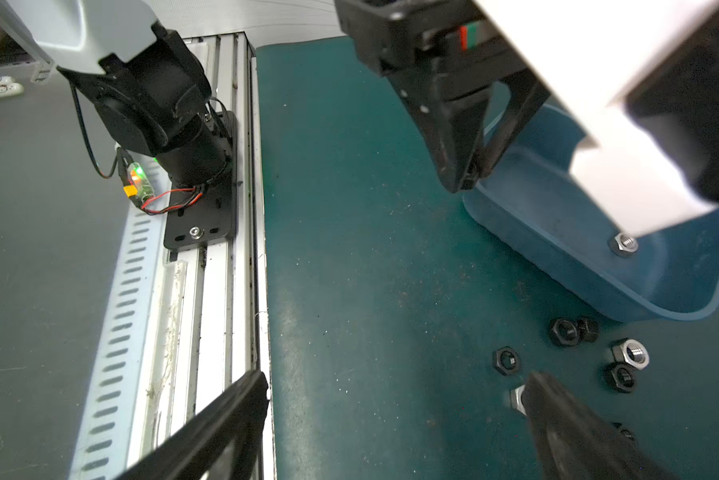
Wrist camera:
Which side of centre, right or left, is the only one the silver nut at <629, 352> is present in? right
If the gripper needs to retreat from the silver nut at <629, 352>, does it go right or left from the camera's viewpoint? left
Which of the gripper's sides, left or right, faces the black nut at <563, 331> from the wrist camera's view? right
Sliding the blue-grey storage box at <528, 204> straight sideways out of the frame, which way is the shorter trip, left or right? right
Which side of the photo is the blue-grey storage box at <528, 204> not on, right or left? left
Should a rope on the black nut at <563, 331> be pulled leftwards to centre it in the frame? yes
